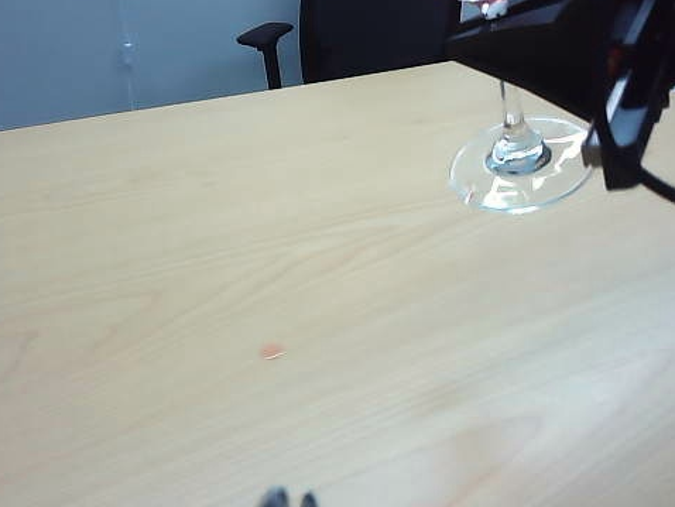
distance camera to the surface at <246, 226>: 48.8 centimeters
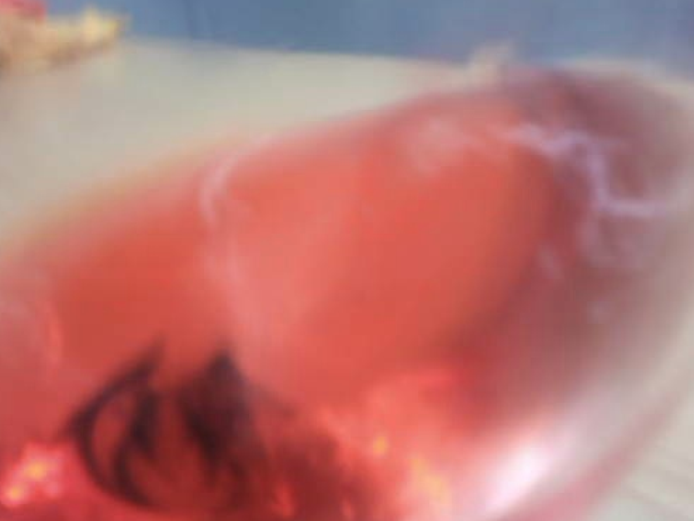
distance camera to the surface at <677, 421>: 21.3 centimeters
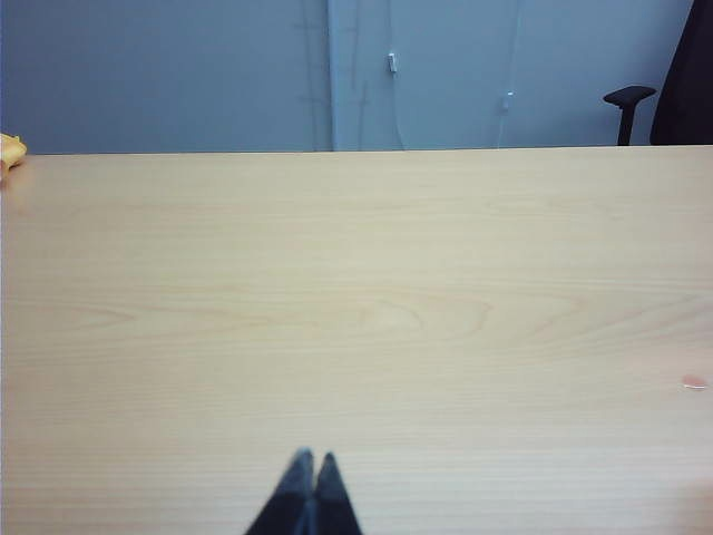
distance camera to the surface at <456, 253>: 45.8 centimeters
